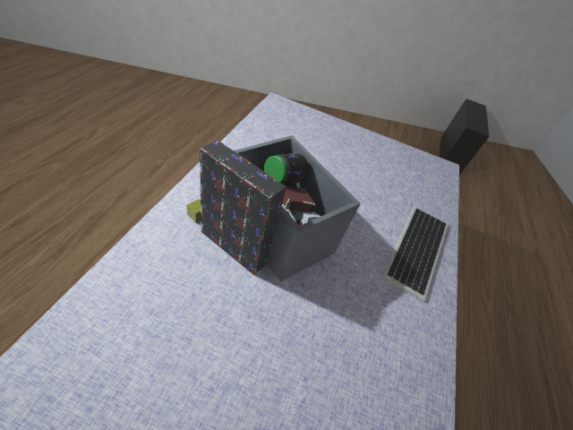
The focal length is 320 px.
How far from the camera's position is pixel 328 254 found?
0.941 m

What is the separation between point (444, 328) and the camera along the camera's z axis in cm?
86.9

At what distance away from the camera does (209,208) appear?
2.701 ft

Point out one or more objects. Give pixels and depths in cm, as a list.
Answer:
- jar [287, 167]: 82.5 cm
- keyboard [416, 253]: 100.8 cm
- box [238, 205]: 73.2 cm

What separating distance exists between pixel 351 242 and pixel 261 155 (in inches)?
15.16

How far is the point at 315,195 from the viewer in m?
0.928

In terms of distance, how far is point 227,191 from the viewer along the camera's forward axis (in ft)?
2.388

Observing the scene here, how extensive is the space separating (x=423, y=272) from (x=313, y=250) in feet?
1.209

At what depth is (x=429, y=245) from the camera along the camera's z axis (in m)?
1.037

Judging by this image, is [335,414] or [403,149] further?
[403,149]

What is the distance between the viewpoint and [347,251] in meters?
0.981

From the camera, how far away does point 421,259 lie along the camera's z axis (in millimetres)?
993

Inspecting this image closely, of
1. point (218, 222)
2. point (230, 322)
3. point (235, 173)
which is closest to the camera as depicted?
point (235, 173)

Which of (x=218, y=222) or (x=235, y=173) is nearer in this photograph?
(x=235, y=173)

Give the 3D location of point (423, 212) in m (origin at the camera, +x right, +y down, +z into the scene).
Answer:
(0.483, -0.008, 1.138)

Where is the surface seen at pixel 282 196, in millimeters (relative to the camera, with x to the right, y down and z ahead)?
(-9, -39, 693)

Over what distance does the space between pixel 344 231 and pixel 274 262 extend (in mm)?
207

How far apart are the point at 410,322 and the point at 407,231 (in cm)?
31.4
